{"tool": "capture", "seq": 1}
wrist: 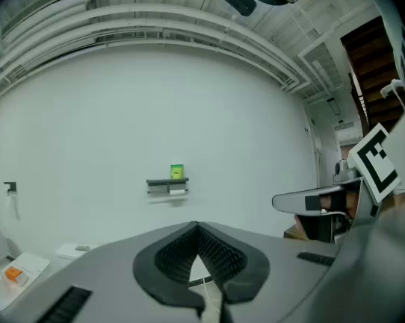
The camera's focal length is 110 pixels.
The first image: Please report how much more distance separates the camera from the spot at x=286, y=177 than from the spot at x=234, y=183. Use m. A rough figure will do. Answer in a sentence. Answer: The spot at x=286, y=177 is farther by 0.3 m.
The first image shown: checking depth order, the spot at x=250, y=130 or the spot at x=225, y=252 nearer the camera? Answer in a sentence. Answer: I'd say the spot at x=225, y=252.
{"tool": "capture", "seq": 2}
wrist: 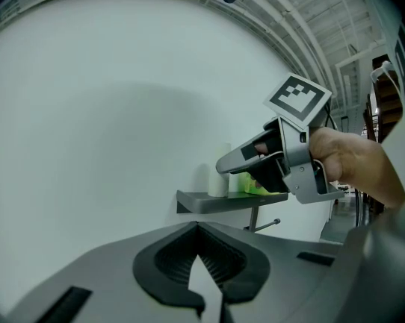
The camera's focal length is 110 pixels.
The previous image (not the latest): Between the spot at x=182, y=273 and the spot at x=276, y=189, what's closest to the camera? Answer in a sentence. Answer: Pretty sure it's the spot at x=182, y=273.
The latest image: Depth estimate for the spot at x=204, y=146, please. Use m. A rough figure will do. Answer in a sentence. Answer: That's 0.3 m.
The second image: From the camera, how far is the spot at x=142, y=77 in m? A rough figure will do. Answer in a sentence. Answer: Its depth is about 0.2 m.
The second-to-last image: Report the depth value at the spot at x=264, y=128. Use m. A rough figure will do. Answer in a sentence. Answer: The spot at x=264, y=128 sits about 1.3 m away.
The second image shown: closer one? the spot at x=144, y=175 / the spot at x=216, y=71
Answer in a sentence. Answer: The spot at x=144, y=175 is nearer.
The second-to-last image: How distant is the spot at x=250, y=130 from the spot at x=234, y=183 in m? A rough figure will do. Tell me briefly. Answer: Straight line: 0.6 m.
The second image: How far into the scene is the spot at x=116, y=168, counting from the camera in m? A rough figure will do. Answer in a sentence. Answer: It's 0.2 m away.
